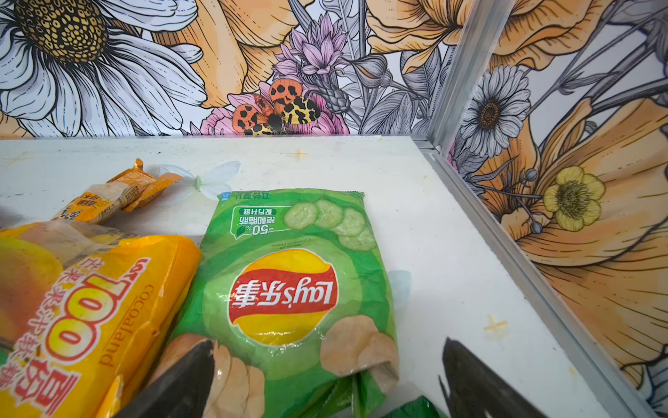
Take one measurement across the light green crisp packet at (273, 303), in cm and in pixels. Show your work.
True size ≈ 14.8 cm
Opposite edges: (184, 305), (391, 301)
Apparent size = √((391 − 184)² + (305 − 301)²) = 207 px
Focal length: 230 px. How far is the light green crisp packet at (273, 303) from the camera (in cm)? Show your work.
Depth = focal length × true size ÷ apparent size = 230 × 14.8 ÷ 207 = 16.4 cm
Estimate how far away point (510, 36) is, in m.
0.322
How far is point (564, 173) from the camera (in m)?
0.265
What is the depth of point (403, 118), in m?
0.447
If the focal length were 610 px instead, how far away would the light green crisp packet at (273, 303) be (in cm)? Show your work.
Depth = focal length × true size ÷ apparent size = 610 × 14.8 ÷ 207 = 43.6 cm
